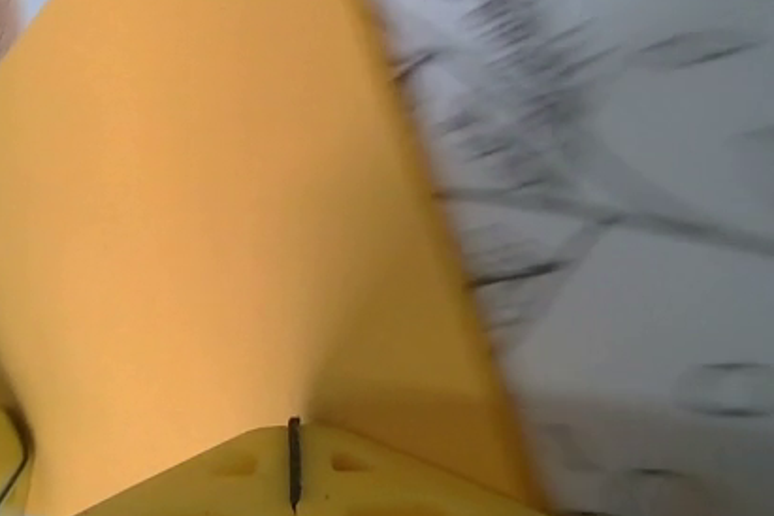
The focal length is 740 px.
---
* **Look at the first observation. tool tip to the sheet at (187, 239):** 3.4 centimeters
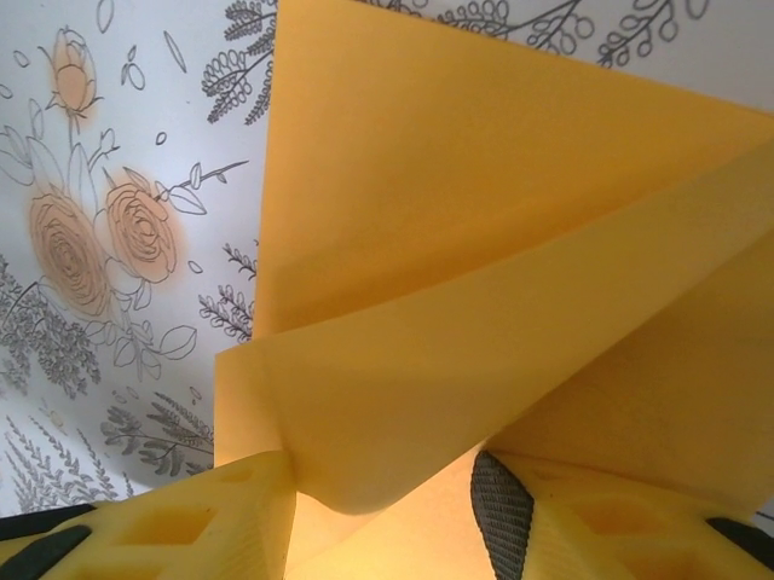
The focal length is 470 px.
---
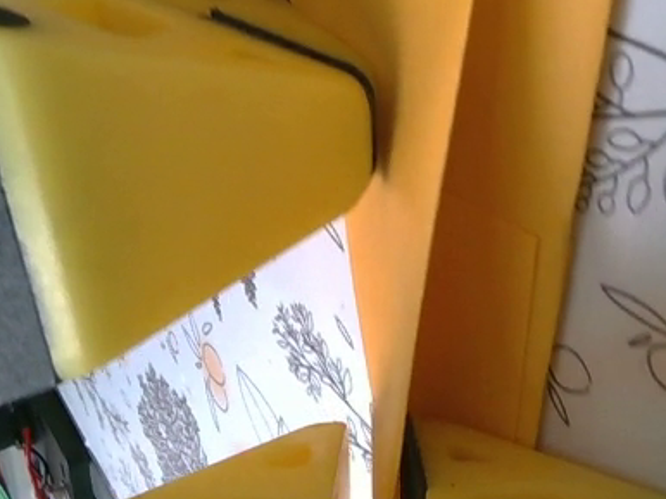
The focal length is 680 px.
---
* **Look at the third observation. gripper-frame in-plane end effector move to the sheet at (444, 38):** 0.6 centimeters to the right; 5.7 centimeters up
